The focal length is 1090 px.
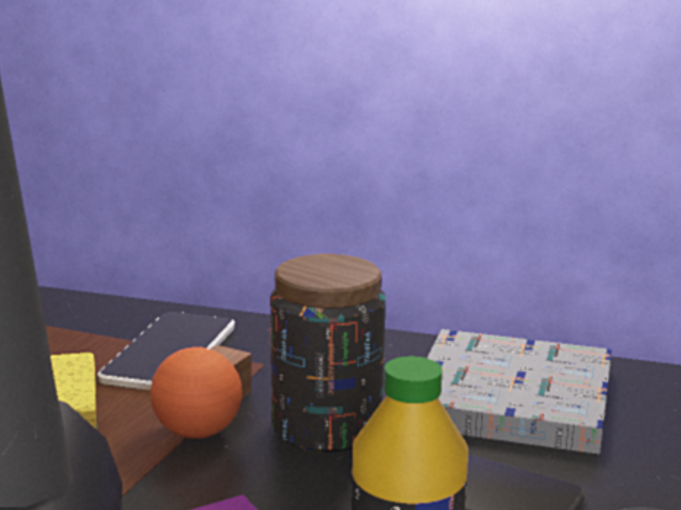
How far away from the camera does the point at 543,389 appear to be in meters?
0.835

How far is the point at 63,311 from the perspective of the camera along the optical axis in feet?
3.392

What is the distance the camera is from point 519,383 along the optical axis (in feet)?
2.770

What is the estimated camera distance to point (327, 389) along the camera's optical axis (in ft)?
2.494

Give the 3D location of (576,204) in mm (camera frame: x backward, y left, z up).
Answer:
(-1180, -257, 55)

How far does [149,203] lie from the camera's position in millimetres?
1327

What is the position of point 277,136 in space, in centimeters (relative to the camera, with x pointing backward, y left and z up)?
(-125.3, 7.2, 13.6)

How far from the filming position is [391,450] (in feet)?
1.811

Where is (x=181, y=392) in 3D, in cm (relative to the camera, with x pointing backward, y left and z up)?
(-76.4, 11.2, -9.7)

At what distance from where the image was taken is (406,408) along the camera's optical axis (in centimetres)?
55.4

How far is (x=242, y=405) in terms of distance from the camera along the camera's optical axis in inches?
33.55

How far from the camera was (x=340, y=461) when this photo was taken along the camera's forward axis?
77.2 cm

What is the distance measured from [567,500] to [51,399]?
1.552 ft
